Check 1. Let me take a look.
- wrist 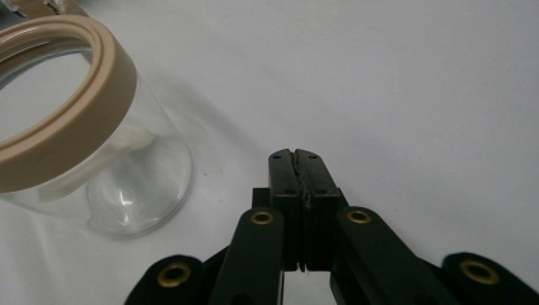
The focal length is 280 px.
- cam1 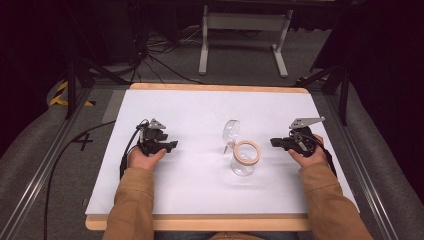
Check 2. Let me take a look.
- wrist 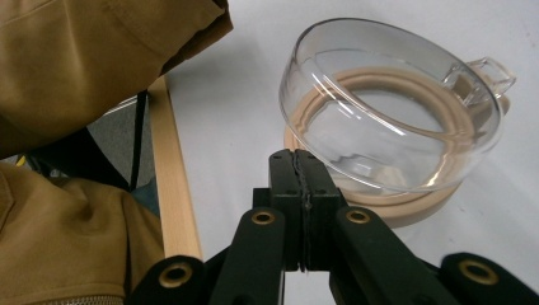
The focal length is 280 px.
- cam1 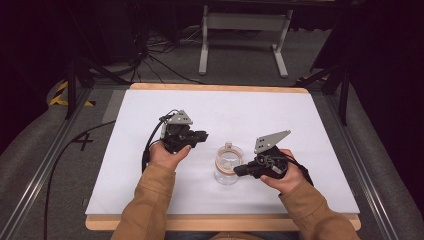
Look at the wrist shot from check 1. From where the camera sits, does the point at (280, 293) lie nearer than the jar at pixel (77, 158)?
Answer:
Yes.
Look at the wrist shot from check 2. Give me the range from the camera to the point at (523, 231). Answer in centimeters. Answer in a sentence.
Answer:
That's 16.9 centimeters.
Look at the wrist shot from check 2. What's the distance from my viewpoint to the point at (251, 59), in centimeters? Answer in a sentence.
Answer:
It's 29.6 centimeters away.
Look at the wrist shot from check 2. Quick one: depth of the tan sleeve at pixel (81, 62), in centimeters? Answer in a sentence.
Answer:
I'd estimate 22.3 centimeters.
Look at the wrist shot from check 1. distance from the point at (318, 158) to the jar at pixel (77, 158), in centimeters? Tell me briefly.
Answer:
Roughly 8.7 centimeters.
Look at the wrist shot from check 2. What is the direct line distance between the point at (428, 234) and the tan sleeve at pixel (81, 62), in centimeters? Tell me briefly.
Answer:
About 28.9 centimeters.
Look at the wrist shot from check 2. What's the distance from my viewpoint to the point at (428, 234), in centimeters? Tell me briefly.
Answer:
About 18.0 centimeters.
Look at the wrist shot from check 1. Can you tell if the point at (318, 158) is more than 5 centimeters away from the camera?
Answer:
Yes.
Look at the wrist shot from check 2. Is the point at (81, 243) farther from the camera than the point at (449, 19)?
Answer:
No.
